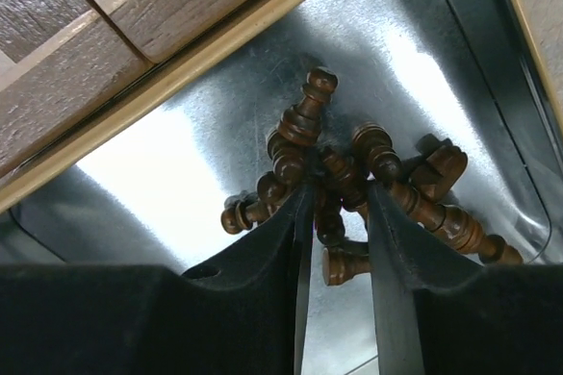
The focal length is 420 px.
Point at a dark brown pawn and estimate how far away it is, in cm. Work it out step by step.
Location: (301, 127)
Opposite edges: (292, 143), (325, 70)
Span in the image = sqrt((325 - 292)^2 + (143 - 70)^2) = 80 px
Real span: about 2.8 cm
Distance from the camera = focal length * real span / span in the image = 420 * 2.8 / 80 = 14.7 cm
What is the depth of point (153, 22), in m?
0.12
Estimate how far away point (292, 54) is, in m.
0.15
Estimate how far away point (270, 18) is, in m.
0.10
